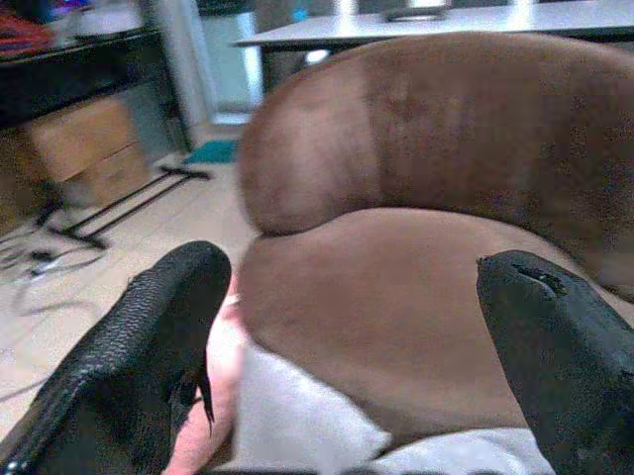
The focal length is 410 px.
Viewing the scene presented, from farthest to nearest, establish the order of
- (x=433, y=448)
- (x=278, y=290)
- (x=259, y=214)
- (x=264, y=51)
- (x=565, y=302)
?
(x=264, y=51), (x=259, y=214), (x=278, y=290), (x=433, y=448), (x=565, y=302)

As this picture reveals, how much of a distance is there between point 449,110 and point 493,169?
160 mm

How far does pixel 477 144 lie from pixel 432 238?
0.234 m

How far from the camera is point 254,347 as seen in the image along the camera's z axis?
67.8cm

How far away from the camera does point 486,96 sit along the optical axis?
2.772 feet

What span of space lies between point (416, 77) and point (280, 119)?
31.7 cm

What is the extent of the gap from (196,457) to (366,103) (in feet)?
2.769

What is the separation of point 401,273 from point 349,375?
0.206 metres

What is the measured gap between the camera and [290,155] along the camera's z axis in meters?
0.859

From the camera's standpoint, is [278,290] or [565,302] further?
[278,290]

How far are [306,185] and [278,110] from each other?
6.73 inches

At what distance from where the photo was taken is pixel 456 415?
0.543 metres

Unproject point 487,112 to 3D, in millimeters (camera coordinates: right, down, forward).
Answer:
(356, -260, 844)

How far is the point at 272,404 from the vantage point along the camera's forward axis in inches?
23.20

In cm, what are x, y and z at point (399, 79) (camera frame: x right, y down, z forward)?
(18.2, -35.0, 90.0)

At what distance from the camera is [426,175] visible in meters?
0.916

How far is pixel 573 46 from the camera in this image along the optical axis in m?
0.808

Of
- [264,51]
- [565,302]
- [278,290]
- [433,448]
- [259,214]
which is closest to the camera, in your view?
[565,302]

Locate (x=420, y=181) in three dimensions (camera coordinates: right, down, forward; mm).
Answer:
(234, -125, 926)

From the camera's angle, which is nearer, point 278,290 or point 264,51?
point 278,290

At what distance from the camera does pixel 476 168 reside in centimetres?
87.2

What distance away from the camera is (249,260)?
34.08 inches

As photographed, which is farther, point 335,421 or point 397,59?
point 397,59
